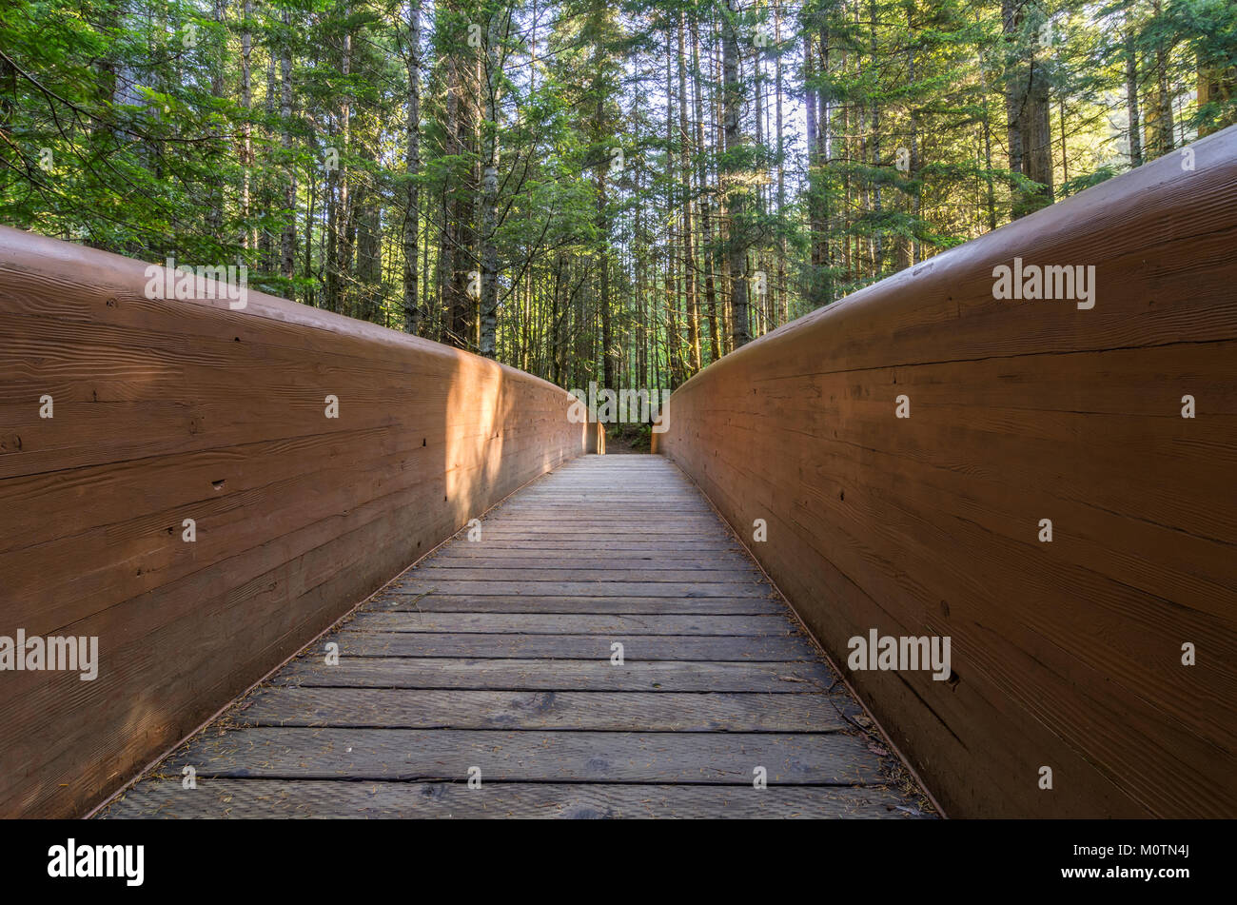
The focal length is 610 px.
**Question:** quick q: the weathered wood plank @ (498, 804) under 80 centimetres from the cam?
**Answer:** nope

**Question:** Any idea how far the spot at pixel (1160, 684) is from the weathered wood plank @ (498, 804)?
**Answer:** 100.9 centimetres

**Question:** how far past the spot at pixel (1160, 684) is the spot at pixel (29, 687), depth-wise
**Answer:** 22.4 centimetres

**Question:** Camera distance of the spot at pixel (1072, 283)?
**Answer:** 83.0 centimetres

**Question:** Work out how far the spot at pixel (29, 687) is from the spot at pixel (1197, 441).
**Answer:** 164.2 centimetres

